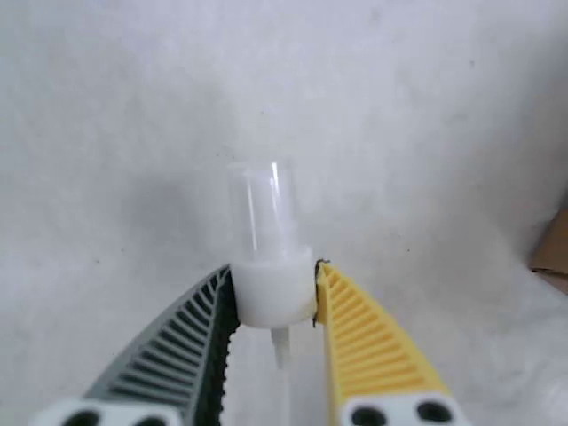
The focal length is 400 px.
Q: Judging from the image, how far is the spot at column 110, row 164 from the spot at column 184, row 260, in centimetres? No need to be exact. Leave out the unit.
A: 4
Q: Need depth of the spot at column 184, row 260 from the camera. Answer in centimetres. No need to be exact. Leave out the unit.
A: 14
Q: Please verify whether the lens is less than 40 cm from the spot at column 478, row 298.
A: Yes.
